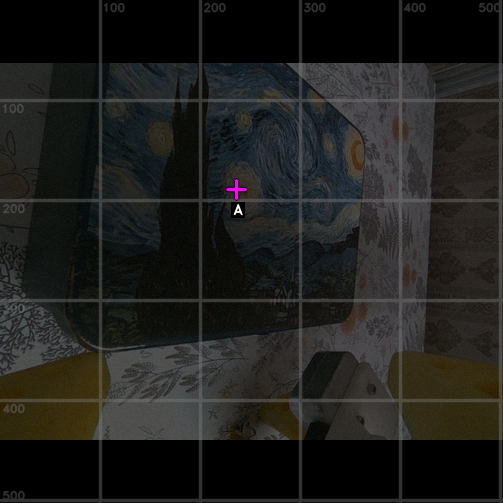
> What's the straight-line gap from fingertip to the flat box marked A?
~6.8 centimeters
